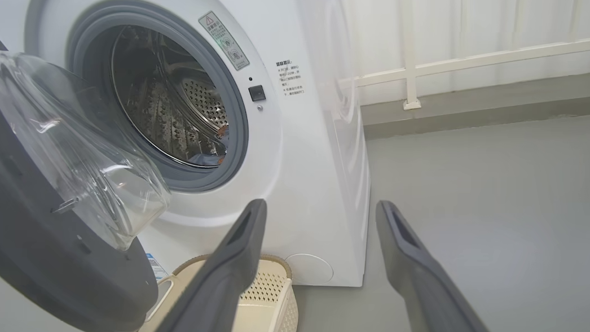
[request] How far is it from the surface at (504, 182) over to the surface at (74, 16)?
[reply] 98.3 centimetres
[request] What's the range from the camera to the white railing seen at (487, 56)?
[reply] 93.1 centimetres
